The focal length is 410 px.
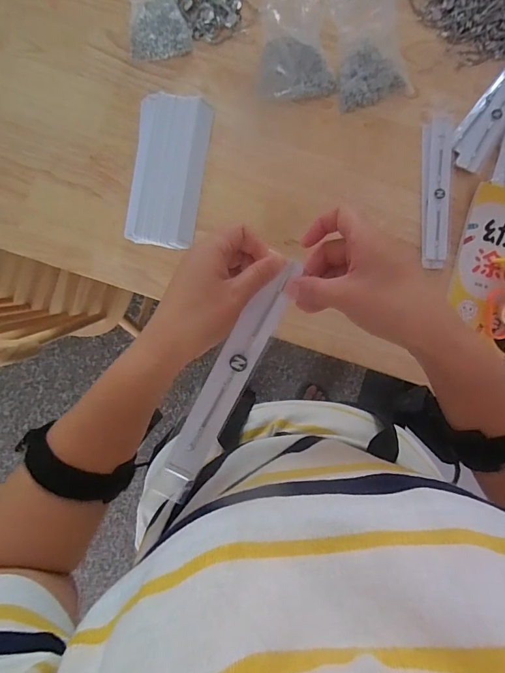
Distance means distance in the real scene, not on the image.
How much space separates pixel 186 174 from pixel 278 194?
133 millimetres

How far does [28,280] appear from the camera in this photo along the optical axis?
86.9 centimetres

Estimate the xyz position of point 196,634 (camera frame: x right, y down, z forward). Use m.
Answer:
(-0.025, 0.130, 0.180)

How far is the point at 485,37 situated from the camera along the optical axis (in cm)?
59.3

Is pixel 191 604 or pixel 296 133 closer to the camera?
pixel 191 604

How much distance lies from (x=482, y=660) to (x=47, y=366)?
133.3cm

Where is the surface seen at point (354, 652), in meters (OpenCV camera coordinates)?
(0.044, 0.137, 0.179)

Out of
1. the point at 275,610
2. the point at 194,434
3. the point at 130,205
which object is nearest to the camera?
the point at 275,610

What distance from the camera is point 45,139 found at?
1.898 feet

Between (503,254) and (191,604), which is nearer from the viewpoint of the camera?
(191,604)

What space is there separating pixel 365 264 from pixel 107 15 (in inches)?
22.83

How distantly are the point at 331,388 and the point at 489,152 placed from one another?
806mm

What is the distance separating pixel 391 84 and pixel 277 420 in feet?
1.650

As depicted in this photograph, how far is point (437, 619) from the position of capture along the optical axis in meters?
0.181

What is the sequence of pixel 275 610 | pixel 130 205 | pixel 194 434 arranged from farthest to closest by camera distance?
1. pixel 130 205
2. pixel 194 434
3. pixel 275 610

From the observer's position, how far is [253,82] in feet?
1.972

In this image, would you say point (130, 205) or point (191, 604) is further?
point (130, 205)

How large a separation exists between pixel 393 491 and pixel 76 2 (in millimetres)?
737

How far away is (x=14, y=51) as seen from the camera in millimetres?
586

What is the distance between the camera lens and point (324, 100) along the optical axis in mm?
595

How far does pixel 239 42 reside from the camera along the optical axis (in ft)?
1.966

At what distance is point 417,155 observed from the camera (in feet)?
1.928

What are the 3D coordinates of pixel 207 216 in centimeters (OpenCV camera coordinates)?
(-6.4, -16.9, 58.0)
